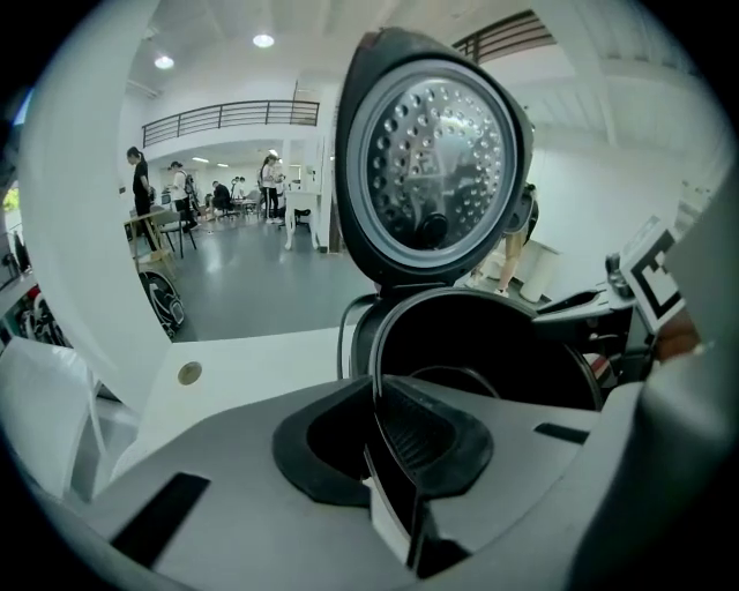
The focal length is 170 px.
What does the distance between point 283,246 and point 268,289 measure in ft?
3.713

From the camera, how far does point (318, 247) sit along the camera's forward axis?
2322 millimetres

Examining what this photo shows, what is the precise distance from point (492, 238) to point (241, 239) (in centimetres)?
334.6

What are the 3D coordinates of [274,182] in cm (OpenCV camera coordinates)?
(-248.5, -272.0, 354.7)

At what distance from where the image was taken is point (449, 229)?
0.209m

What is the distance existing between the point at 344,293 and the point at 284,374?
1.390m

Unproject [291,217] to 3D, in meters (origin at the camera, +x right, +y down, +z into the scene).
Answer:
(-1.130, -1.022, 2.137)

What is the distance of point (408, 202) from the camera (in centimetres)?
16.8

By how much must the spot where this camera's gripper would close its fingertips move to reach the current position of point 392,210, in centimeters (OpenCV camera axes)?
(1.0, -13.7, 5.7)

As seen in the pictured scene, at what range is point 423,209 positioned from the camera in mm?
179

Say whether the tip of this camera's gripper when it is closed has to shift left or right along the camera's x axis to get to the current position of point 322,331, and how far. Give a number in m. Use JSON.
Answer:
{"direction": "left", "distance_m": 0.133}

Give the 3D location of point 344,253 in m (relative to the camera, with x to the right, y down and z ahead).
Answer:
(-0.413, -0.544, 2.374)

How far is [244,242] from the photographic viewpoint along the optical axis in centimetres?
231.2

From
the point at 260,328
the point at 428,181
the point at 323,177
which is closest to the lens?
the point at 428,181

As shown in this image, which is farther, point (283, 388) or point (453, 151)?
point (283, 388)

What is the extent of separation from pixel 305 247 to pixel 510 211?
258.6cm

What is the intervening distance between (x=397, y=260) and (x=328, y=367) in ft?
0.859

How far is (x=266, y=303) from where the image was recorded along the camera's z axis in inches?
53.46

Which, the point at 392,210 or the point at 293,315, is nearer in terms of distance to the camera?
the point at 392,210

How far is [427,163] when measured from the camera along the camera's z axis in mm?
147

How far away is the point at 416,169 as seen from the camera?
0.484 ft

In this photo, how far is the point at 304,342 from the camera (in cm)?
37.2

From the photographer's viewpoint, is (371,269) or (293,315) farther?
(293,315)

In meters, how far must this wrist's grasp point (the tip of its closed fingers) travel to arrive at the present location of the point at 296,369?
0.277

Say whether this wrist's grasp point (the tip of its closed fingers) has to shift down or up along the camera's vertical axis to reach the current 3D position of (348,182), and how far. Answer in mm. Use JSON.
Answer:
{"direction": "up", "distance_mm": 143}

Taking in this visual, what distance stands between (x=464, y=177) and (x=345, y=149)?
0.467 feet

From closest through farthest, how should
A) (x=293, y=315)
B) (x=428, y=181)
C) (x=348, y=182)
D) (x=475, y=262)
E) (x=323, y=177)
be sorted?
1. (x=348, y=182)
2. (x=428, y=181)
3. (x=475, y=262)
4. (x=293, y=315)
5. (x=323, y=177)
